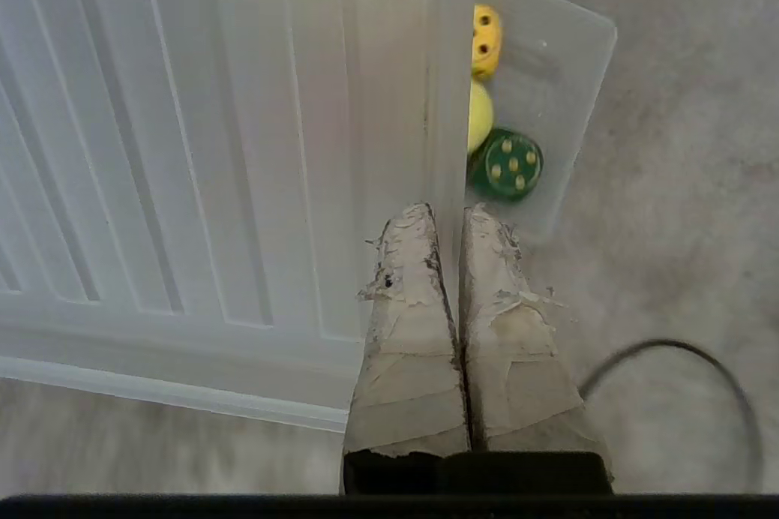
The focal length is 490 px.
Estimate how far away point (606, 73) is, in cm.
47.0
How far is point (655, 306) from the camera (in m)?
0.49
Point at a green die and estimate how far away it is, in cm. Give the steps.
Location: (506, 165)
Edge pixels: (492, 196), (519, 134)
Apparent size = √((519 − 492)² + (196 − 134)²) = 68 px
True size ≈ 6.1 cm
Distance = focal length × true size ÷ apparent size = 490 × 6.1 ÷ 68 = 44.0 cm
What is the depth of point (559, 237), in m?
0.47
